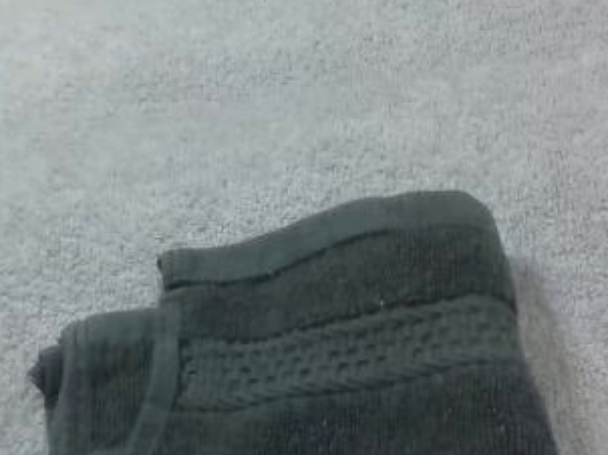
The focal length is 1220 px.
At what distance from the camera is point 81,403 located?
37.7 cm

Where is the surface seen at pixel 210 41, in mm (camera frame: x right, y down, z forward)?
(-40, -80, 527)

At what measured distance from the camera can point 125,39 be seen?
0.542 m

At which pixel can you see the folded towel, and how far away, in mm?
(331, 427), 343 mm

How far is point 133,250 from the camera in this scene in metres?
0.445

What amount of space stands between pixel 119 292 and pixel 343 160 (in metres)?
0.096

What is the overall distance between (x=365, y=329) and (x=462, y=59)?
0.158 metres

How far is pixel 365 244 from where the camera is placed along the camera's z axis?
386 millimetres

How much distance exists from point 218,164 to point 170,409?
0.131 metres

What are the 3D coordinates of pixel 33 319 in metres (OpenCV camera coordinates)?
(-0.094, 0.032, 0.430)

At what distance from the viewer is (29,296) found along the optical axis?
17.26 inches

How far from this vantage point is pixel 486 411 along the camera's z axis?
333 mm

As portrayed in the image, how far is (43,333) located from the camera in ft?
1.393

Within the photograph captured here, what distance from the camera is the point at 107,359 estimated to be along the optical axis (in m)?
0.387

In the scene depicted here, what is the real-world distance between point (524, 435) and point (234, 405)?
0.085 metres

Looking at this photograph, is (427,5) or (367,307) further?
(427,5)
